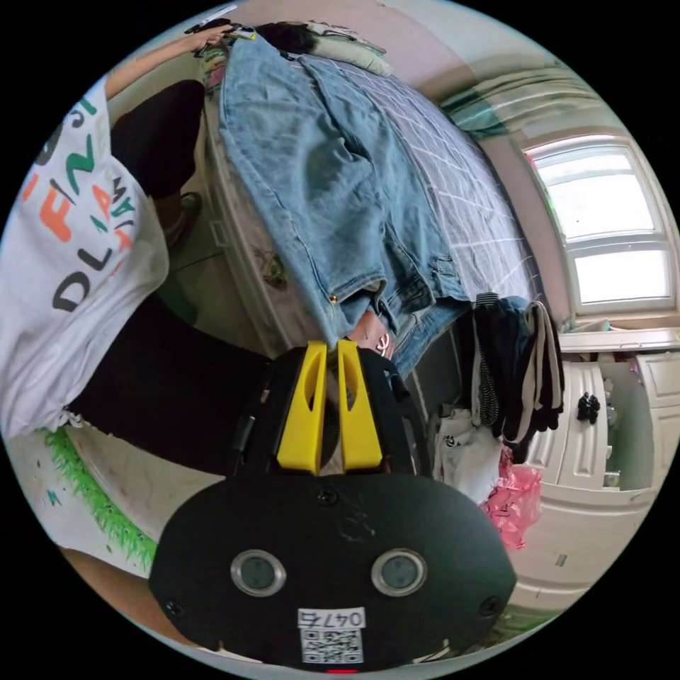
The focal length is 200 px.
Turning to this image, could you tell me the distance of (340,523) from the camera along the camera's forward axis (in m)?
0.04

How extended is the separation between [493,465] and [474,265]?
59.8cm

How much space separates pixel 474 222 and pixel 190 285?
1.11m

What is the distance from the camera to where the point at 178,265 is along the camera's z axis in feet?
1.74

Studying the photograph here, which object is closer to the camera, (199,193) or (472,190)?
(199,193)

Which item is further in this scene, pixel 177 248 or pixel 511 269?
pixel 511 269

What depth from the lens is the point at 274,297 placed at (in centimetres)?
26.2

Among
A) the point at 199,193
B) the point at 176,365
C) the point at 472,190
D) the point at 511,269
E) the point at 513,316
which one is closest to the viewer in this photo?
the point at 176,365

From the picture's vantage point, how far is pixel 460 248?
1.647 feet

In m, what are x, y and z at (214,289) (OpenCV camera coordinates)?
(-0.442, -0.192, 0.599)

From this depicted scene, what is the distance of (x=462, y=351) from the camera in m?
0.46

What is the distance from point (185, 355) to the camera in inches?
8.61

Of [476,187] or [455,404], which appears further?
[476,187]

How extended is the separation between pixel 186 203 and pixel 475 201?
120.5 cm

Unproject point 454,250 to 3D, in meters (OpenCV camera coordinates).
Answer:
(0.323, -0.269, 0.480)

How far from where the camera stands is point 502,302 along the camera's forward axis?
32.0cm

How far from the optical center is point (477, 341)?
0.40 metres

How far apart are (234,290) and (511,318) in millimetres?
792

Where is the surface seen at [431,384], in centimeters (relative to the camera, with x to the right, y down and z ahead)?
(19.5, 8.6, 40.0)

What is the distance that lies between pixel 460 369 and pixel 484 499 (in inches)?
14.59

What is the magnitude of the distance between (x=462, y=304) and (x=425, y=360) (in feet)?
0.58

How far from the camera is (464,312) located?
1.416ft

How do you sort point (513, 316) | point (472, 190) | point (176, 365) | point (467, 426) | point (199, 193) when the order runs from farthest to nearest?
1. point (472, 190)
2. point (199, 193)
3. point (467, 426)
4. point (513, 316)
5. point (176, 365)
